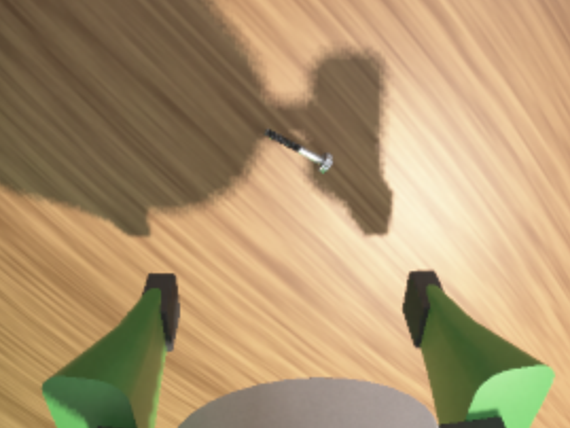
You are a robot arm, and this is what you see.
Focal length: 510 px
How far apart, point to point, are the spot at (424, 66) and the bolt @ (304, 151)?
A: 5.1 centimetres
B: 9.1 centimetres
C: 16.4 centimetres
A: 5.1 centimetres
depth from camera for the bolt @ (304, 151)
A: 29.8 centimetres
B: 88.1 centimetres
C: 51.2 centimetres
D: 17.3 centimetres
D: 17.3 centimetres
Camera-to-spot at (450, 113) range?
A: 17.4 centimetres
B: 10.2 centimetres
C: 6.0 centimetres
D: 3.5 centimetres
A: 17.4 centimetres
Tell me the distance from the viewpoint to the spot at (424, 66).
A: 9.0 centimetres
B: 16.5 centimetres
B: 16.5 centimetres
Estimate how far the spot at (9, 119) lies from the spot at (293, 121) in the physical scene.
A: 2.2 centimetres
B: 10.4 centimetres
C: 22.7 centimetres
D: 4.8 centimetres
B: 10.4 centimetres
